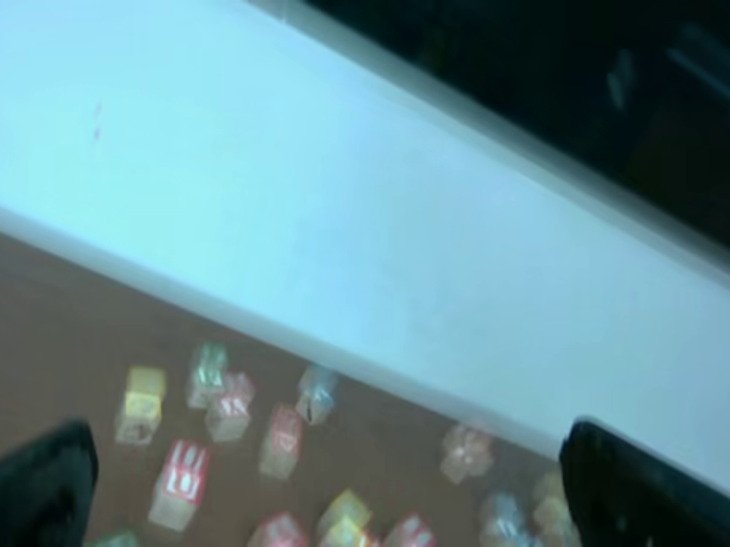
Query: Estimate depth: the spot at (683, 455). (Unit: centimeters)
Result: 85.9
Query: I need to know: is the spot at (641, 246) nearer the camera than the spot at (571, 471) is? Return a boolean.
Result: false
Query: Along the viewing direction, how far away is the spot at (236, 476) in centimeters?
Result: 43.4
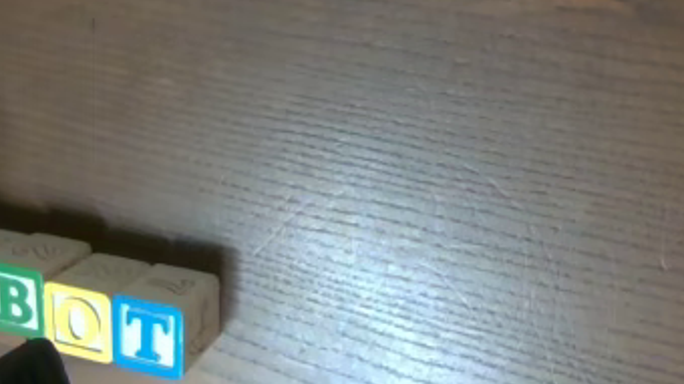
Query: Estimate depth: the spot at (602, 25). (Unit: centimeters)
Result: 20.0
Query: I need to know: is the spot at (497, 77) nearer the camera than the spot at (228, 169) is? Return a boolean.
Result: true
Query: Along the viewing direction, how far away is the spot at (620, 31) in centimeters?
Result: 19.9
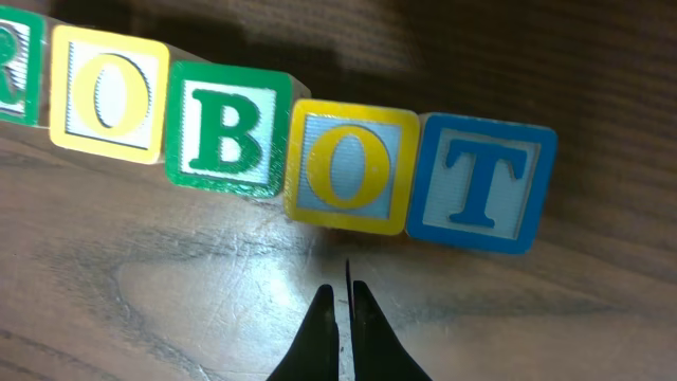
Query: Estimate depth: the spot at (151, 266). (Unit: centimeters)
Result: 12.3
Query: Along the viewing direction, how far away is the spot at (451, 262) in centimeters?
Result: 11.4
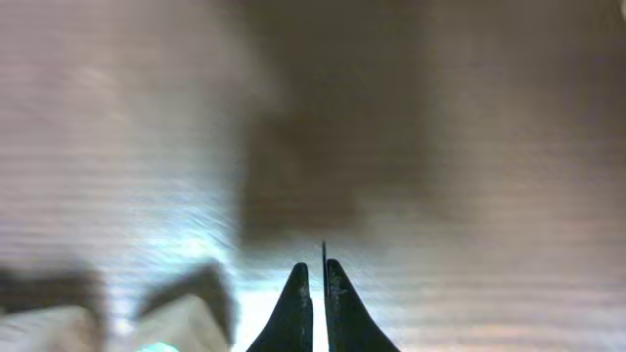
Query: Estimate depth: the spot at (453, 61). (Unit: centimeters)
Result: 12.0
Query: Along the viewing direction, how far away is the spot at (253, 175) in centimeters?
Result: 11.8
